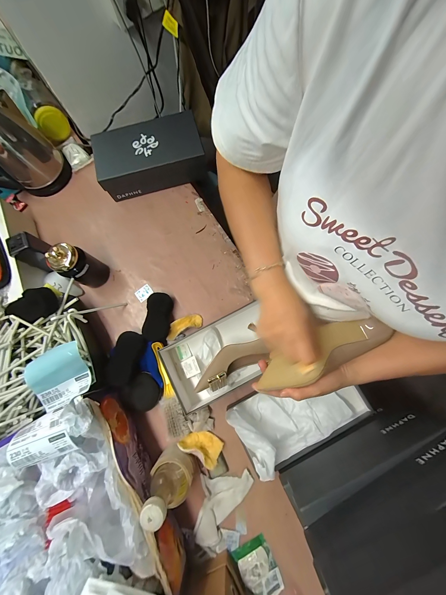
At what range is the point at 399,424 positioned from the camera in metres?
0.445

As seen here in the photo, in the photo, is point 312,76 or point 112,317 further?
point 112,317

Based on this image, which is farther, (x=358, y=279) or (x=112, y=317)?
(x=112, y=317)

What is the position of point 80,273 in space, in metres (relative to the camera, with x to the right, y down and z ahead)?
(-0.341, -0.058, 0.543)

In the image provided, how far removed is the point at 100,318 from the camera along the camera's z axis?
0.614m

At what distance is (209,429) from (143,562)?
0.238 meters

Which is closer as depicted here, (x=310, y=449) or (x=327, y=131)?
(x=327, y=131)

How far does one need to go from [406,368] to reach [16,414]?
0.706 metres

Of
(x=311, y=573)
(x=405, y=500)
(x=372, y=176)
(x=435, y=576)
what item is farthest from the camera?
(x=311, y=573)

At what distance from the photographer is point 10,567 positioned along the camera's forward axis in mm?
375

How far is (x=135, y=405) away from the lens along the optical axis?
541 mm

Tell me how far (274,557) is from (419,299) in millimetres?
651

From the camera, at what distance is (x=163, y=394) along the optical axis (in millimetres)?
559

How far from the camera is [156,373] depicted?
56.9 centimetres

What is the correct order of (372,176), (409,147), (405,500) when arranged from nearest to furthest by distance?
(409,147), (372,176), (405,500)

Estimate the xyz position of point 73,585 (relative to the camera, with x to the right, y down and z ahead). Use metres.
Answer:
(-0.229, 0.441, 0.348)

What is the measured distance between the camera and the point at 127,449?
1.547ft

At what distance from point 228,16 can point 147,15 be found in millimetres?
214

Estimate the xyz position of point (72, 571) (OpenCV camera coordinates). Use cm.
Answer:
(-23.6, 43.0, 35.6)

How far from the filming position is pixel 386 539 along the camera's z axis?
0.863ft

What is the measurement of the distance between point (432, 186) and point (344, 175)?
0.060 m

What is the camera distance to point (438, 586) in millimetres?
207

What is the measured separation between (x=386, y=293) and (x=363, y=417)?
43.1cm
